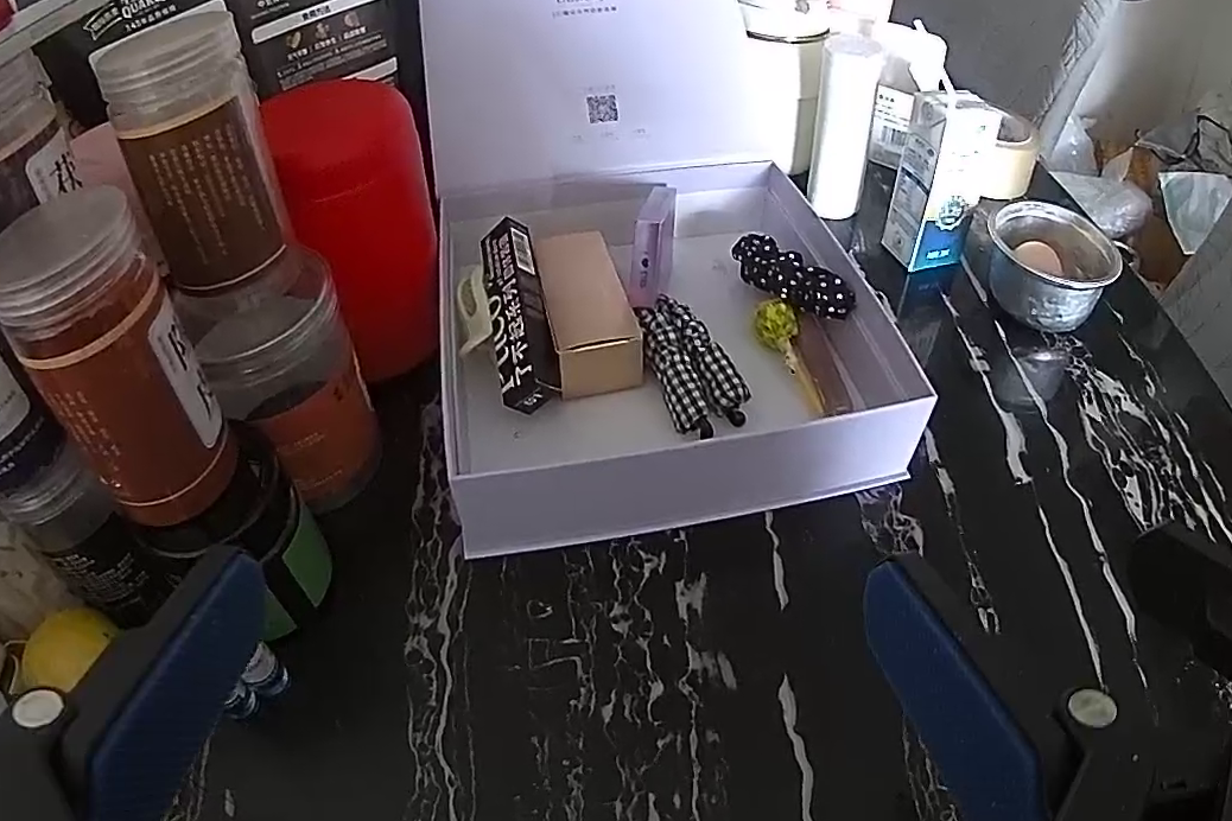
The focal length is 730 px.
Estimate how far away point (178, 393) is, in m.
0.228
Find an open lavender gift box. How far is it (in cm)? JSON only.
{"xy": [681, 489], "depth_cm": 31.1}
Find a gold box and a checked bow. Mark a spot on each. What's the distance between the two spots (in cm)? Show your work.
Gold box: at (592, 317), depth ≈ 38.0 cm
Checked bow: at (687, 364), depth ≈ 37.3 cm
Gap in the image plane ≈ 5.5 cm
Depth gap = 38.0 - 37.3 = 0.7 cm
Total distance = sqrt(gap in the image plane^2 + depth gap^2) = sqrt(5.5^2 + 0.7^2) = 5.5 cm
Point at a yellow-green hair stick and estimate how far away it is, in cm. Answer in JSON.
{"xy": [782, 329], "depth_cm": 39.3}
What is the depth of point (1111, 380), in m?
0.371
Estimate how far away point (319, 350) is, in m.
0.302
